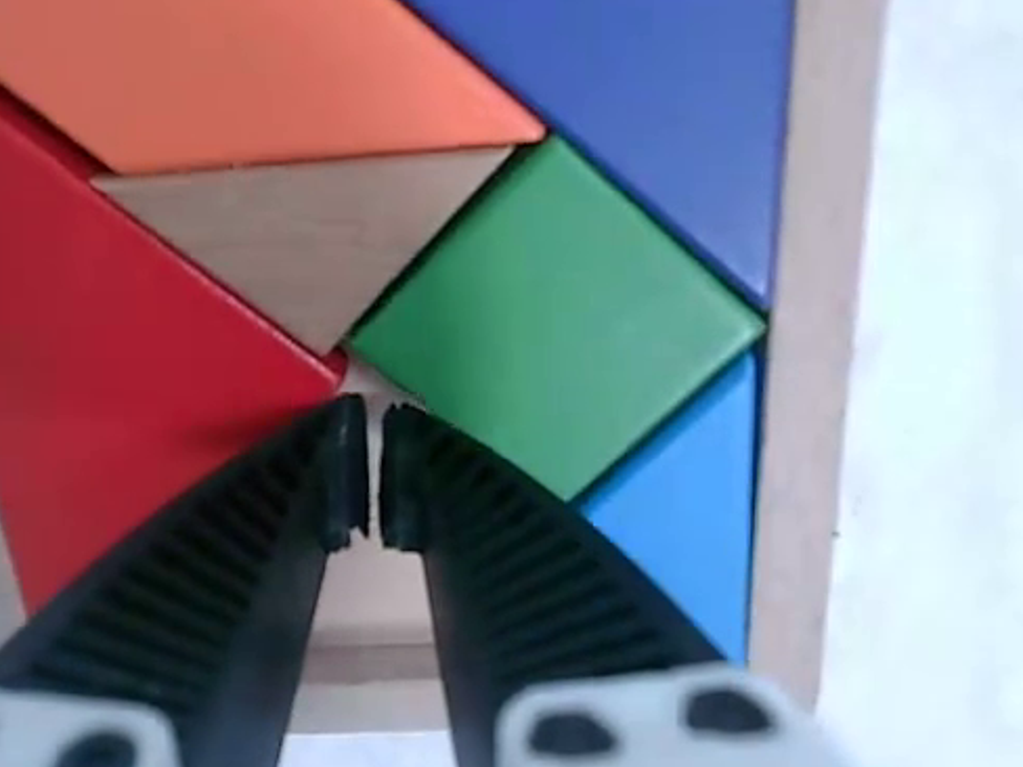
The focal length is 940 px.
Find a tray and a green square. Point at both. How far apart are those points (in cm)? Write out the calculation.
Tray: pixel (847, 208), depth ≈ 10.6 cm
Green square: pixel (560, 315), depth ≈ 11.1 cm
Offset in the image plane ≈ 3.4 cm
Depth offset = 11.1 - 10.6 = 0.5 cm
Total distance = √(offset in the image plane² + depth offset²) = √(3.4² + 0.5²) = 3.4 cm
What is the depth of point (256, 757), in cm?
9.5
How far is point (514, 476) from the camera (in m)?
0.11
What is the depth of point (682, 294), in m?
0.11
